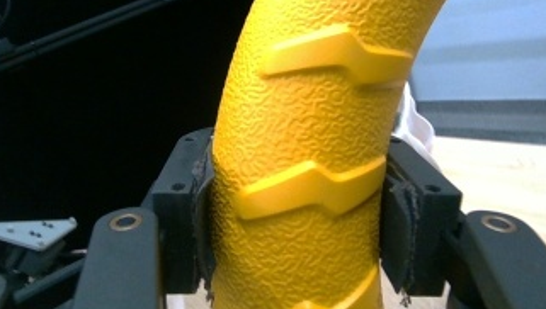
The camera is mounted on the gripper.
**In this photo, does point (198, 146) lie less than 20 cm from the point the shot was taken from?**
yes

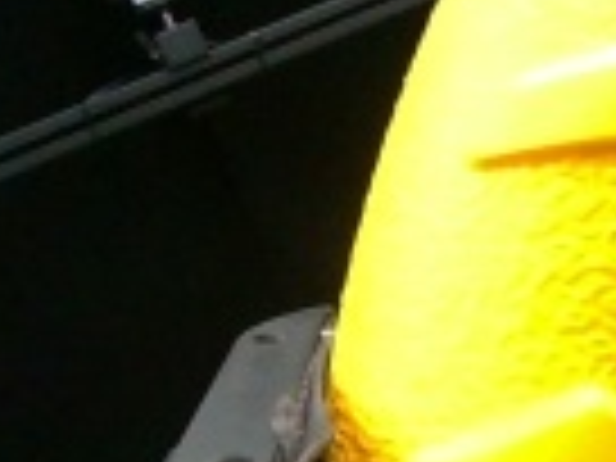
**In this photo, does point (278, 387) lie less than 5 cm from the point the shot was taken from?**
no

